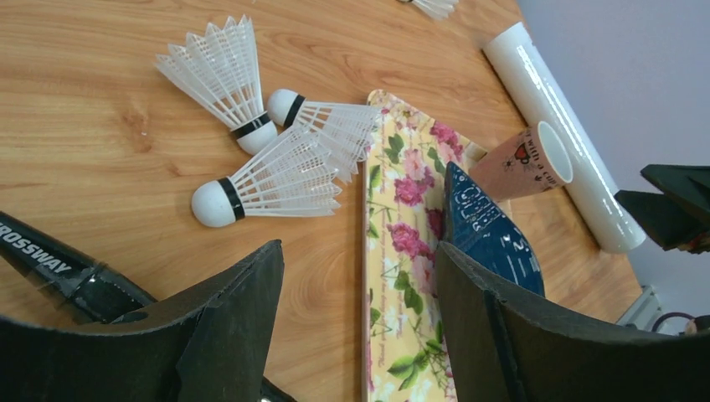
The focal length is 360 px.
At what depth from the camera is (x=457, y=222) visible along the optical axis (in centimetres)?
32.3

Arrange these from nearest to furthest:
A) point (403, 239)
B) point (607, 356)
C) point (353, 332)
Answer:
point (607, 356) → point (353, 332) → point (403, 239)

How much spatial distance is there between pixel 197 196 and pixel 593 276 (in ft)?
1.901

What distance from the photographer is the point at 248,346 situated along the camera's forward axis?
0.102 metres

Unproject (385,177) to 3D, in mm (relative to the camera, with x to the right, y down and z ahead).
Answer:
(21, -24, 321)

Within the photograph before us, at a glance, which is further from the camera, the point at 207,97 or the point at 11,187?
the point at 207,97

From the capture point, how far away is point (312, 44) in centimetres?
32.5

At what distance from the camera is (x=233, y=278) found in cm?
10.0

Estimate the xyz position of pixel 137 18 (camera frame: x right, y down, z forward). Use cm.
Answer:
(-14.3, -11.8, 22.8)

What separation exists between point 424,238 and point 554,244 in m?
0.280

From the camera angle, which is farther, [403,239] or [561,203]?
[561,203]

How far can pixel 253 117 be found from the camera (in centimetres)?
22.9

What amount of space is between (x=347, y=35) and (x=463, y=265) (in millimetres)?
315

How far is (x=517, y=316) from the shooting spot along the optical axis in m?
0.074

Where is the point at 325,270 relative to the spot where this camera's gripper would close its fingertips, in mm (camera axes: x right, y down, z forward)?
(-24, 29, 104)

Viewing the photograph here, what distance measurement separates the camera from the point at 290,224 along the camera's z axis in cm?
24.8

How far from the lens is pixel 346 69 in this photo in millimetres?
344

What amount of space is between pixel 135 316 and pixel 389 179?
0.865ft

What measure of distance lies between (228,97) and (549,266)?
43.6 cm

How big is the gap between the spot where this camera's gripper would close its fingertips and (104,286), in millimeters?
108

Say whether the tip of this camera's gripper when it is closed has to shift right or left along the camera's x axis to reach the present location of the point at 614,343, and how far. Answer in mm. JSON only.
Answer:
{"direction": "right", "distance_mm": 33}

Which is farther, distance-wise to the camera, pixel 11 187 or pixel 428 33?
pixel 428 33

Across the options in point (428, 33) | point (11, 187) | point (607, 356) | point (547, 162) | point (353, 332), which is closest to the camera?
point (607, 356)

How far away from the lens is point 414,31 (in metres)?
0.455

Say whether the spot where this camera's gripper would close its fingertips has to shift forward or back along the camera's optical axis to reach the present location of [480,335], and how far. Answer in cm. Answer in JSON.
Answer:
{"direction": "back", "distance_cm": 5.6}

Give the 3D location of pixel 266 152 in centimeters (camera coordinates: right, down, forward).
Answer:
(-5.6, -3.1, 21.5)

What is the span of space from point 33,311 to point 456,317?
17.5 centimetres
